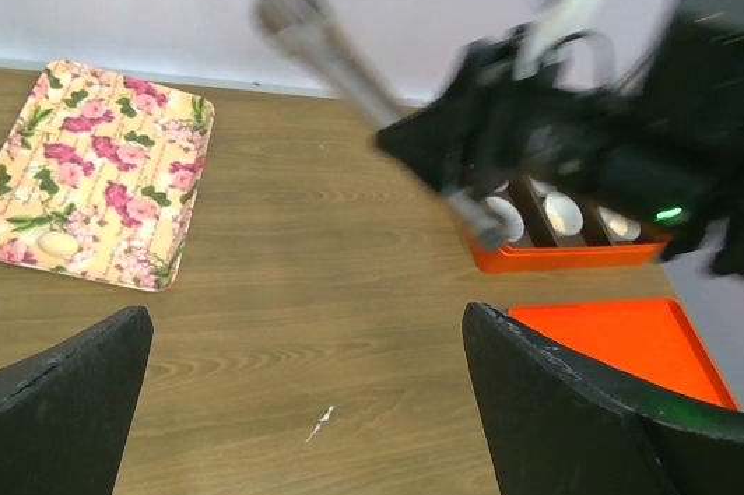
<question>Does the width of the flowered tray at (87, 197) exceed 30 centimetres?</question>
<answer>no</answer>
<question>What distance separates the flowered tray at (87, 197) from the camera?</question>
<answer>600 millimetres</answer>
